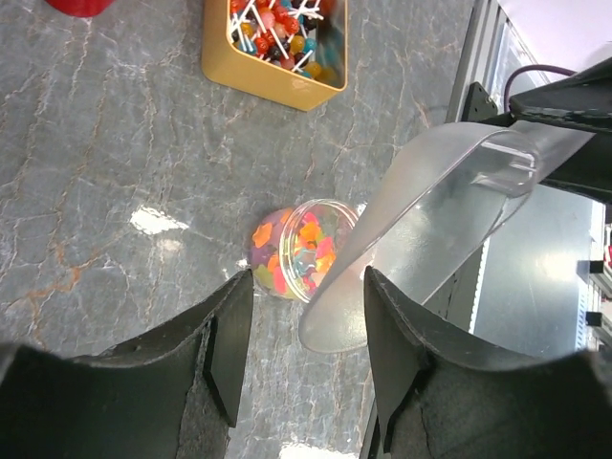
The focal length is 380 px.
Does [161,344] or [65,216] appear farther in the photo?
[65,216]

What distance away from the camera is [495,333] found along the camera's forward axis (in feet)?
1.743

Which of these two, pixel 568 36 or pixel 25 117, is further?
pixel 568 36

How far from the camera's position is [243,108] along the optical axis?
32.4cm

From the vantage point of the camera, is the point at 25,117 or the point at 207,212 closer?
the point at 25,117

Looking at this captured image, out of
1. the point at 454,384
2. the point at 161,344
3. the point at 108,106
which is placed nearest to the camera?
the point at 454,384

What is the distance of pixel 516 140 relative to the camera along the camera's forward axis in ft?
0.514

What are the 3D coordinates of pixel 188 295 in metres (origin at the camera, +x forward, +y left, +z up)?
(0.280, 0.092, -0.048)

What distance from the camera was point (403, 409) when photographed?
0.271 feet

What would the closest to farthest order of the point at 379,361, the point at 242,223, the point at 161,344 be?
the point at 161,344, the point at 379,361, the point at 242,223

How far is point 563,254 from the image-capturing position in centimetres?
70.1

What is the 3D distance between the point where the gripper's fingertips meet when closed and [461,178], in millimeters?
77

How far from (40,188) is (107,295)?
78mm

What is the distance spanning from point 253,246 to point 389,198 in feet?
0.610

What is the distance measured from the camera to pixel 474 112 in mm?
542

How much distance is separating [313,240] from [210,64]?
0.165 meters

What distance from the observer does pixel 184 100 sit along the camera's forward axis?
293 mm

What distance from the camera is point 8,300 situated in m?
0.216

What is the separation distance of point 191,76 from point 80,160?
10.9 cm

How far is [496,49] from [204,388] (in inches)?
28.44

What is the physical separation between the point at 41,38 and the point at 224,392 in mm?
266

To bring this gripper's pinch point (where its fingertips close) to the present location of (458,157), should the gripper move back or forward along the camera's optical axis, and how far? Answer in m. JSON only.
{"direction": "back", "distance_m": 0.019}

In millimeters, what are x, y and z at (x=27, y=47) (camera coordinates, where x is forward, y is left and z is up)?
(235, 180, 116)

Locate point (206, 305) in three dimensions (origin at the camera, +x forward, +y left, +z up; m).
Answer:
(0.105, 0.030, -0.021)

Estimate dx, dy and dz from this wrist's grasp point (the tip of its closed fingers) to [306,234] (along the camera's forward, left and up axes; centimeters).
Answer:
(17.7, 0.3, 1.5)

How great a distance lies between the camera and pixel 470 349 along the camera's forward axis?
7.2 centimetres

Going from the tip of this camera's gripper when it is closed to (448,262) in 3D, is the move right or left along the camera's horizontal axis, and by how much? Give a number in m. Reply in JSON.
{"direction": "right", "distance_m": 0.064}
